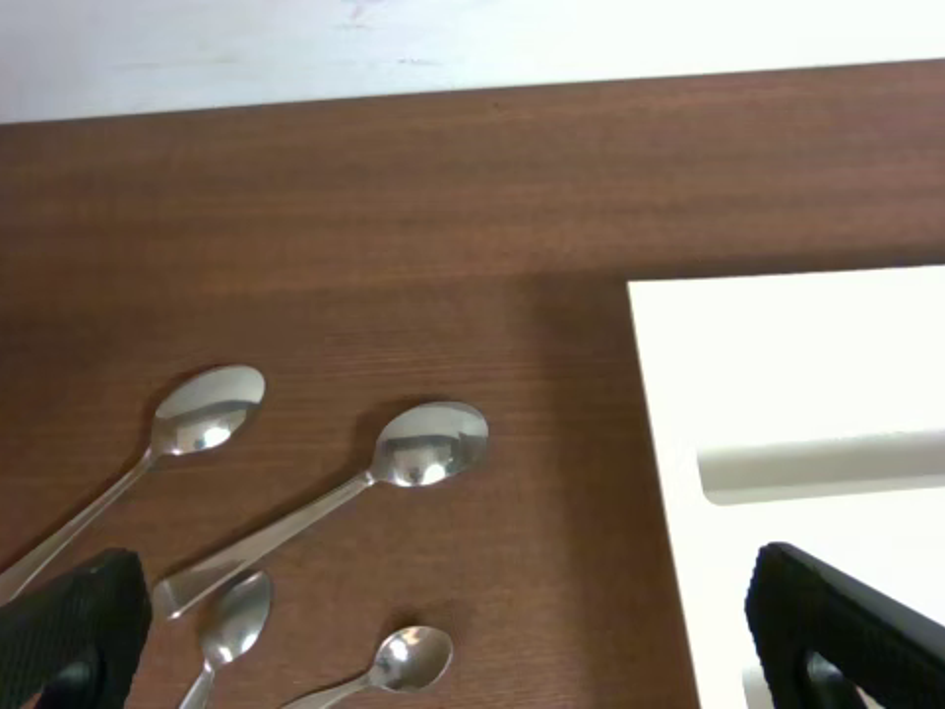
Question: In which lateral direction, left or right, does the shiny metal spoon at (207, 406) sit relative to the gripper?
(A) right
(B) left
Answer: (B)

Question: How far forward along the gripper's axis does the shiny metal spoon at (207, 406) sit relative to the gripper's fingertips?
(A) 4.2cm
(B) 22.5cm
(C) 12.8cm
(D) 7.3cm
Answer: (B)

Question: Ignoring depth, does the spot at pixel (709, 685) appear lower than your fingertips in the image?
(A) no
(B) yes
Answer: (B)

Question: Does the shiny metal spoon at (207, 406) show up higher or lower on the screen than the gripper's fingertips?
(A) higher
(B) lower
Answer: (A)

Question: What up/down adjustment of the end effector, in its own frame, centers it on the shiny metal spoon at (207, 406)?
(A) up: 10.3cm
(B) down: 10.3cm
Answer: (B)

